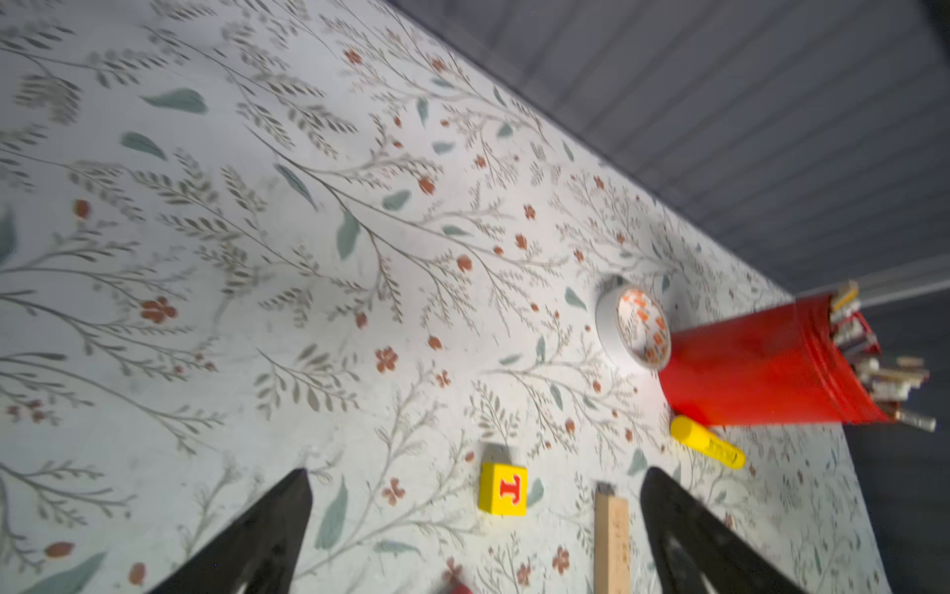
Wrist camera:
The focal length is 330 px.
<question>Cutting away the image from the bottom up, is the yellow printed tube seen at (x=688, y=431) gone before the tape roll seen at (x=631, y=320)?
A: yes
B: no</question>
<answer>A</answer>
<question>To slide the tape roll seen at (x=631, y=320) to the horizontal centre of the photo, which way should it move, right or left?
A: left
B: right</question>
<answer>A</answer>
